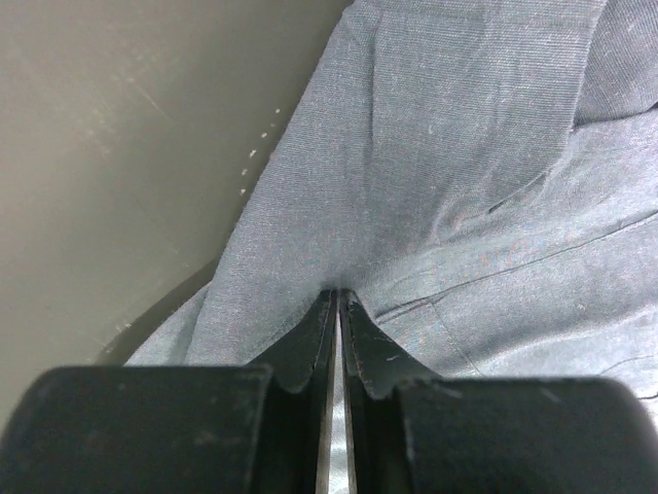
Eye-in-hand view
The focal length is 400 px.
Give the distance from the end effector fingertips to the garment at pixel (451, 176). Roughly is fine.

Roughly 6cm

